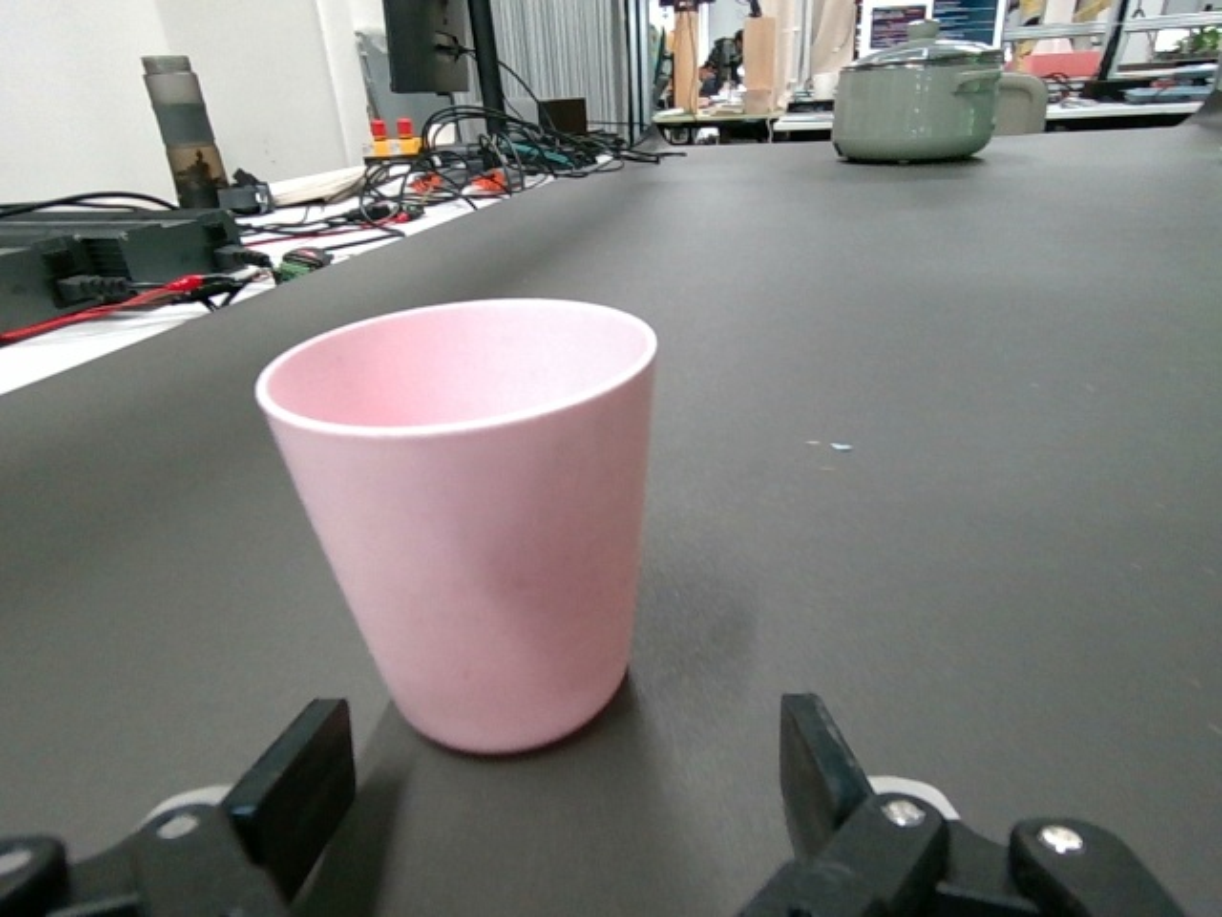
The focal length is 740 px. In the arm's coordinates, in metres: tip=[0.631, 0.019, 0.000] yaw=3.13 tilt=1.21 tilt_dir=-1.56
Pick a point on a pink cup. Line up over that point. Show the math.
Pink cup: at (464, 440)
Going straight down, the gripper lands at: (570, 746)
Error right in the picture ≈ -0.007 m
Error up in the picture ≈ -0.019 m, after correcting for the viewing angle (in raw pixels, the point is above the landing spot)
Picture right, in the arm's axes = (cos(yaw), sin(yaw)) = (cos(3.13), sin(3.13)) = (-1.000, 0.012)
Picture up, in the arm's axes = (-sin(yaw), cos(yaw)) = (-0.012, -1.000)
Move = error right × picture right + error up × picture up = -0.007 × (-1.000, 0.012) + (-0.019) × (-0.012, -1.000) = (0.007, 0.019) m
New position = tip + move = (0.631, 0.019) + (0.007, 0.019) = (0.638, 0.038) m
Length of the move = √(0.007² + 0.019²) = 0.02025 m
Lined up already (within 0.02 m)? 0.02025 ≥ 0.02, so no
